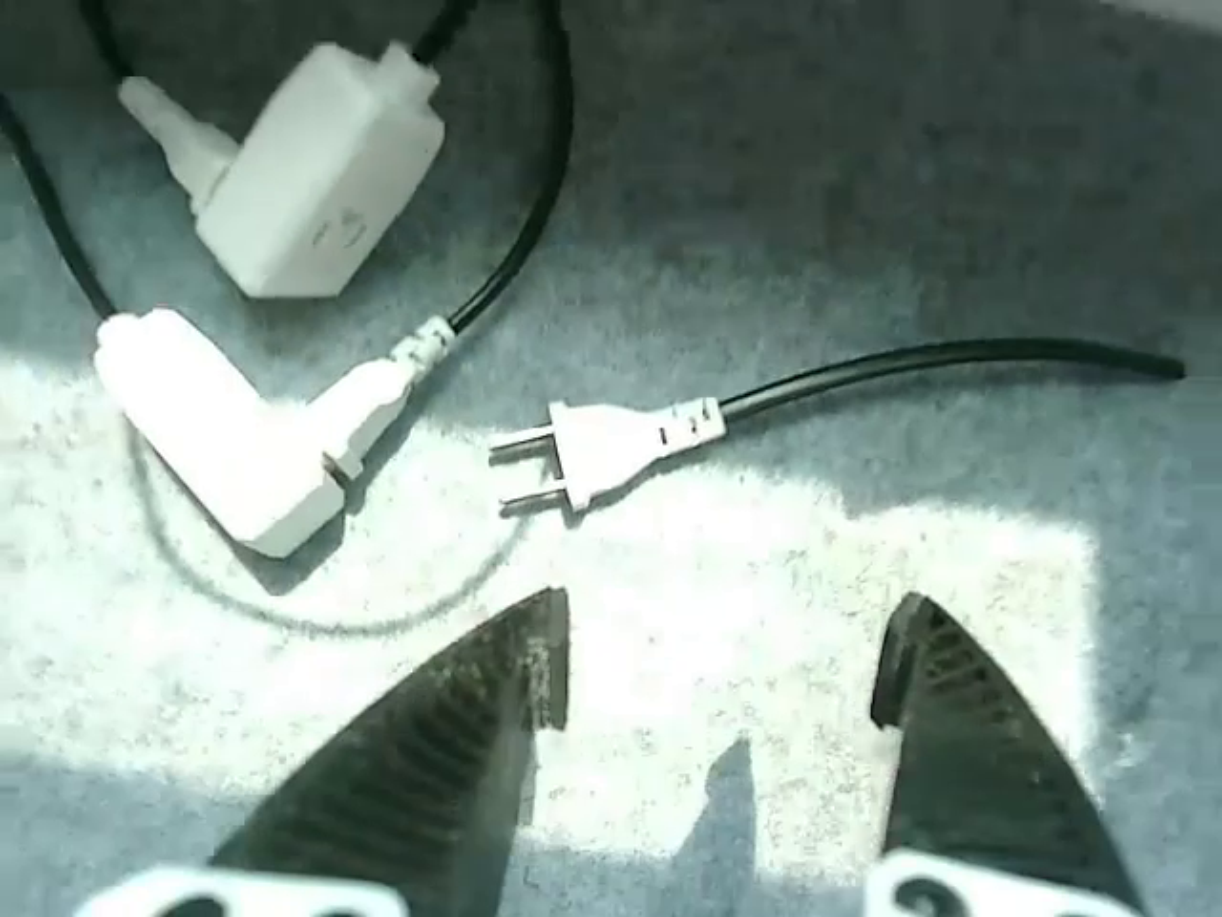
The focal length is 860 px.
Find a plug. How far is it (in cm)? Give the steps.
Position in the image: (608, 444)
Edge pixels: (607, 406), (609, 492)
Size in the image = sqrt((609 - 607)^2 + (492 - 406)^2) = 86 px
Actual size ≈ 2.1 cm
Depth = focal length * actual size / size in the image = 860 * 2.1 / 86 = 21.0 cm
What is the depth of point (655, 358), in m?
0.211
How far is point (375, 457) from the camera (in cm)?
20.0
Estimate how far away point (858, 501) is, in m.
0.213
